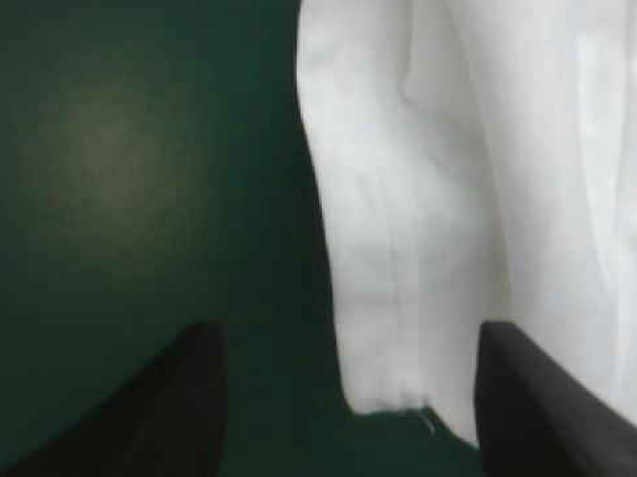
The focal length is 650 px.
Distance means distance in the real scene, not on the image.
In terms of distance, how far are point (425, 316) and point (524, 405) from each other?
0.081m

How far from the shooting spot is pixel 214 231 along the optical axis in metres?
0.186

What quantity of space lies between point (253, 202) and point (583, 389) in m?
0.114

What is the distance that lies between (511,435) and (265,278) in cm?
10.1

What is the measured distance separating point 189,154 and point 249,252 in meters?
0.032

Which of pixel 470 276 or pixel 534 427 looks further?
pixel 470 276

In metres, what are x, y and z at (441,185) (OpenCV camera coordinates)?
(0.032, -0.014, 0.166)

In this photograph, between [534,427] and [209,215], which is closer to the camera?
[534,427]

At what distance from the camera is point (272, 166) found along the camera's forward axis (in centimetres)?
18.3

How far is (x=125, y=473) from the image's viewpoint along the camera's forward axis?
75 millimetres

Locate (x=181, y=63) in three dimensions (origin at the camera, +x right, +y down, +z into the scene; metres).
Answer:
(-0.037, -0.047, 0.174)

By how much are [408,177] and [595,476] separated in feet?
0.338

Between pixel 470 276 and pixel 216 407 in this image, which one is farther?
pixel 470 276

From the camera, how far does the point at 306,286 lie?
188 millimetres

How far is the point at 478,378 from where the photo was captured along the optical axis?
0.383 feet

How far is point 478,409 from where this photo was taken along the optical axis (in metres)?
0.118

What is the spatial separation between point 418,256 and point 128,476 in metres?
0.107

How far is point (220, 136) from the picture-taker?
179 mm

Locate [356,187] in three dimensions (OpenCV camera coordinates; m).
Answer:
(0.010, -0.013, 0.163)

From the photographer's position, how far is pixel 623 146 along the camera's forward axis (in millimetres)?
165

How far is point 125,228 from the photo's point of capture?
188 mm
